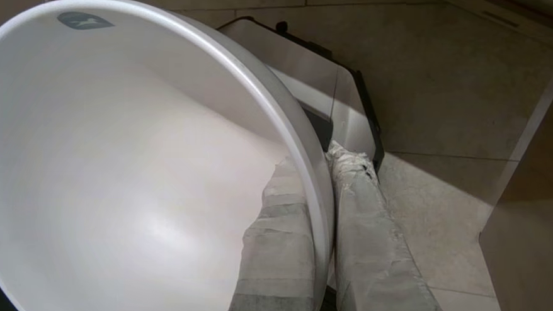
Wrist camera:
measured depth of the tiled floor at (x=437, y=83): 91 cm.
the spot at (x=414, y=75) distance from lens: 93 cm.
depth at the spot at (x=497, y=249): 74 cm.
